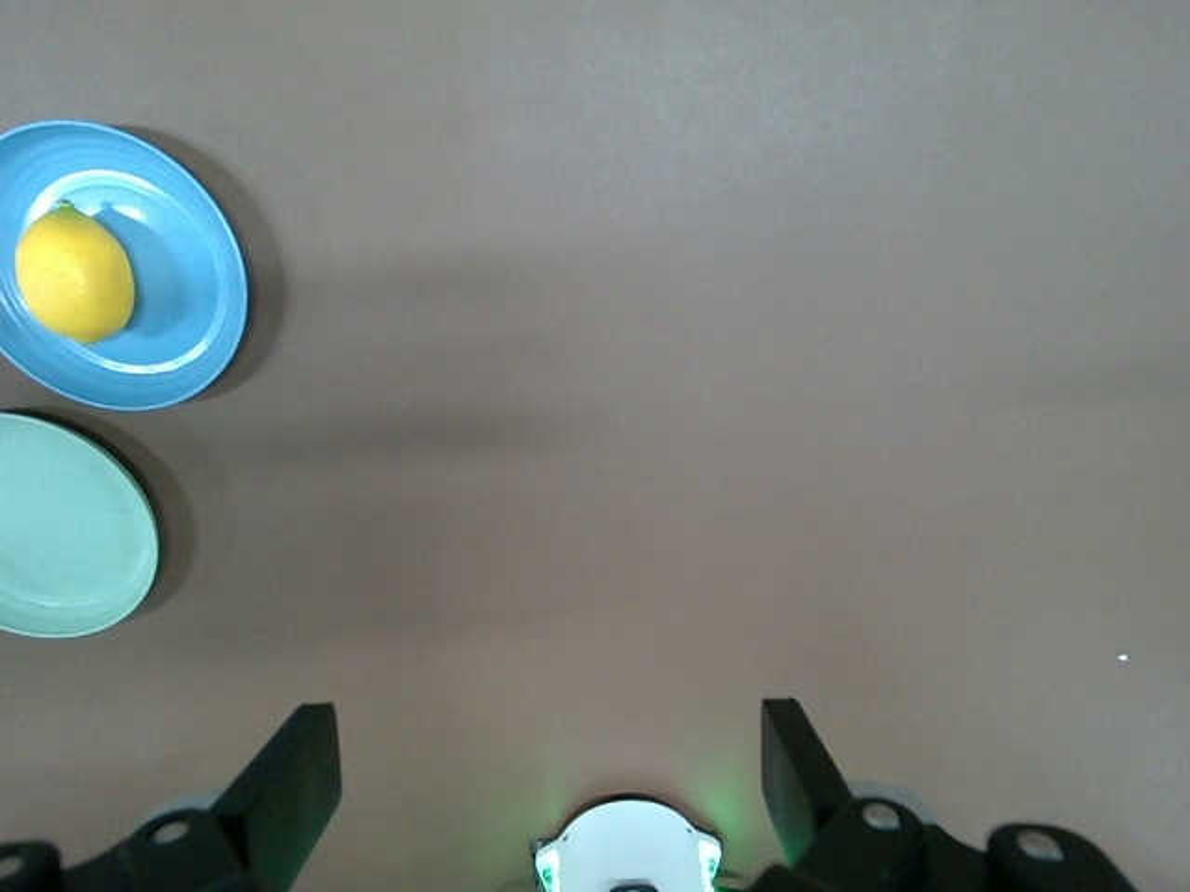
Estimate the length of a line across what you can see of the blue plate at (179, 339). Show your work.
Physical size ≈ 19.5 cm
Opposite edges: (123, 132), (123, 409)
Size in pixels = 409 - 132 = 277 px
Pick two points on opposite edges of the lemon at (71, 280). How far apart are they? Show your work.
Physical size ≈ 7.2 cm
Opposite edges: (35, 317), (114, 238)
Size in pixels = √((114 - 35)² + (317 - 238)²) = 112 px
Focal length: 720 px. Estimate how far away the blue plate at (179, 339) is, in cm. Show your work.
Distance from the camera = focal length × physical size / size in pixels = 720 × 19.5 / 277 = 50.7 cm
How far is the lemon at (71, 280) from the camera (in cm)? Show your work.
Distance from the camera = focal length × physical size / size in pixels = 720 × 7.2 / 112 = 46.3 cm
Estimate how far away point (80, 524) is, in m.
0.58
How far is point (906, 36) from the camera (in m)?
0.48
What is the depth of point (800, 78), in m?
0.49
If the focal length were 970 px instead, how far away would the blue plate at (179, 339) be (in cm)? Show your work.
Distance from the camera = focal length × physical size / size in pixels = 970 × 19.5 / 277 = 68.3 cm
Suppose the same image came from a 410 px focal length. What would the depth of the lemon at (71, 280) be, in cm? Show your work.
Distance from the camera = focal length × physical size / size in pixels = 410 × 7.2 / 112 = 26.4 cm
